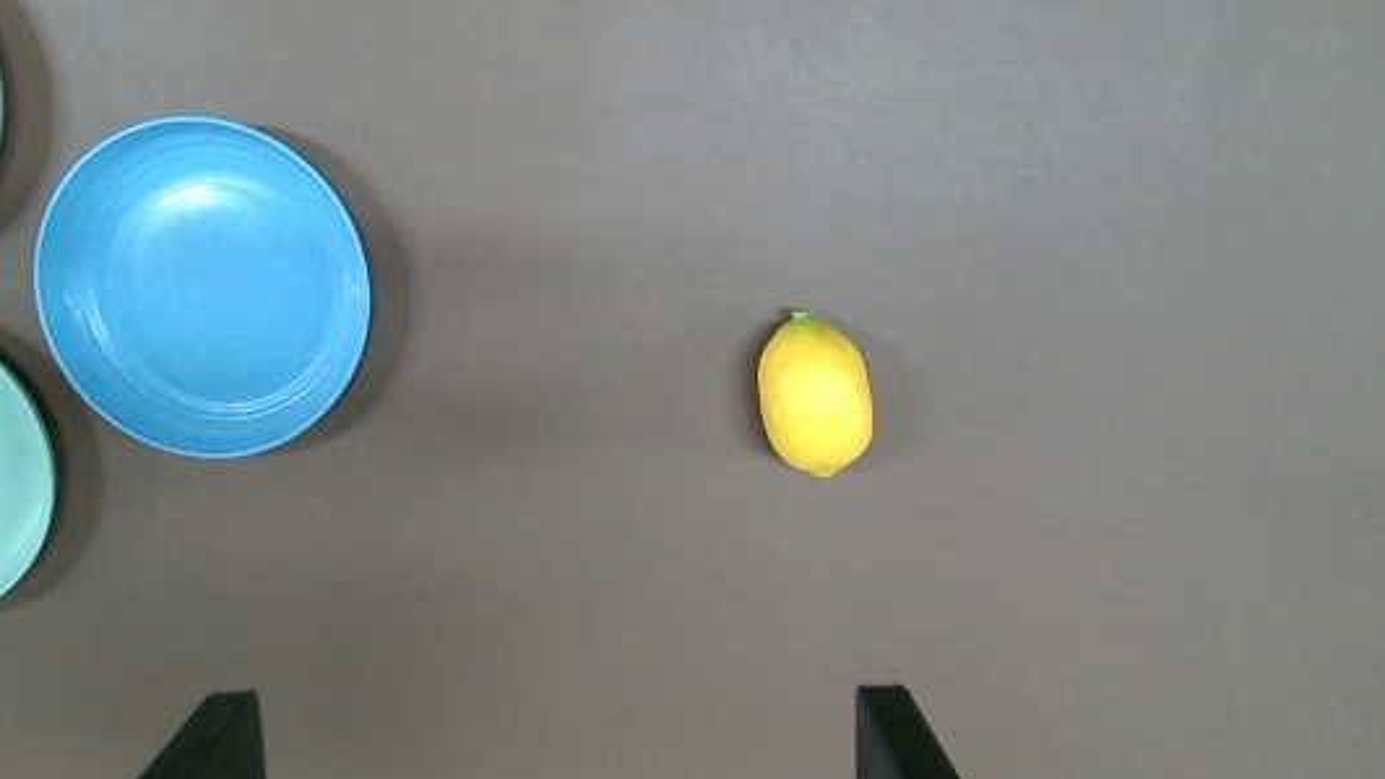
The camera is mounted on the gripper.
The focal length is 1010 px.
Q: What is the true 3D distance from the lemon located at (810,376) to the blue plate located at (201,290)?
A: 14.2 inches
Q: Let me know whether the blue plate located at (201,290) exceeds 3.1 inches in width. Return a boolean.
A: True
Q: For my lab report, what is the width of the lemon located at (810,376)?
A: 2.3 inches
Q: Compute the real length of the lemon located at (810,376).
A: 3.7 inches
Q: So how far away from us is the blue plate located at (201,290) in this picture?
A: 23.6 inches
